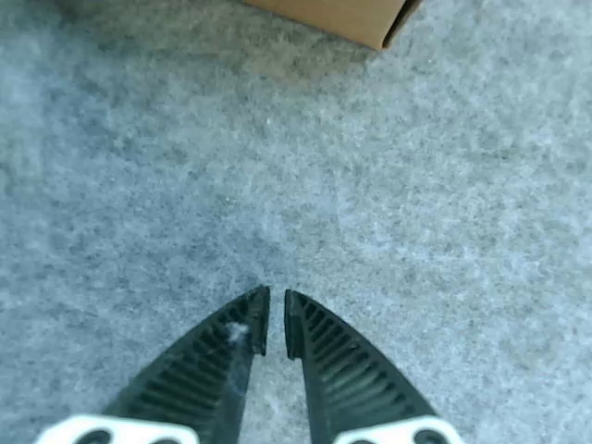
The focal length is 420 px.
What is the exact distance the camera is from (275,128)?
5.43 inches

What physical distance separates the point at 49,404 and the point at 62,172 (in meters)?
0.069

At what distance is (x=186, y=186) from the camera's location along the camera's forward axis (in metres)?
0.133

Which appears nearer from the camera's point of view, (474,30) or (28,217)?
(28,217)

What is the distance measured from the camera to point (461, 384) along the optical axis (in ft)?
0.450

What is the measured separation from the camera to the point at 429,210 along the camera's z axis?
141 millimetres

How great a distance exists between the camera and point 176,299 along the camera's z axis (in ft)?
0.424

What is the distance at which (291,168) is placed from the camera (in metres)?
0.137

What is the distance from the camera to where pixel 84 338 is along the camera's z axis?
12.5cm

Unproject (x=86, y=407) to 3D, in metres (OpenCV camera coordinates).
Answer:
(-0.065, 0.054, 0.123)

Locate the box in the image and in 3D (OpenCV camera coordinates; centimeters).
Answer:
[347, 17], at (1.3, -6.6, 13.4)

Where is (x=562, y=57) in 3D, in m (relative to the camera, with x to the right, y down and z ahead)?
(0.093, -0.060, 0.152)

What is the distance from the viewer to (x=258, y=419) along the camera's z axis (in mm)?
128

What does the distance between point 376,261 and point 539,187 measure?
6.4 cm

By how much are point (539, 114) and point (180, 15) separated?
129 millimetres

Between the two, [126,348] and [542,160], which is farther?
[542,160]

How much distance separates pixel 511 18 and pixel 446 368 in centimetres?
12.6
